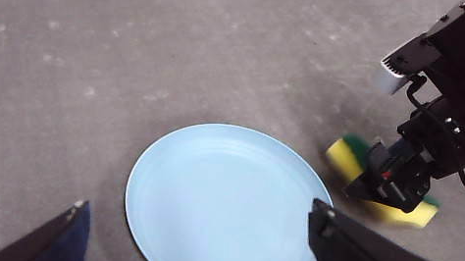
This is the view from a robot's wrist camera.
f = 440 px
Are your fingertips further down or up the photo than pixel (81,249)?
The fingertips are further up in the photo.

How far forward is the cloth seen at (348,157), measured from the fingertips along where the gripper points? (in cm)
About 31.2 cm.

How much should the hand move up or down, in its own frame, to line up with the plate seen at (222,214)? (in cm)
Go 16.2 cm down.

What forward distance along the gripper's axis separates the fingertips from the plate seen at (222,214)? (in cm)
About 26.2 cm, forward only.

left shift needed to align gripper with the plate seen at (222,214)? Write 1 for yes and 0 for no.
0

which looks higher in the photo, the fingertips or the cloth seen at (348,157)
The cloth seen at (348,157) is higher in the photo.

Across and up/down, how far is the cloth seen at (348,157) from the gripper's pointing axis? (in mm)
The gripper should go 156 mm to the right and 124 mm down.

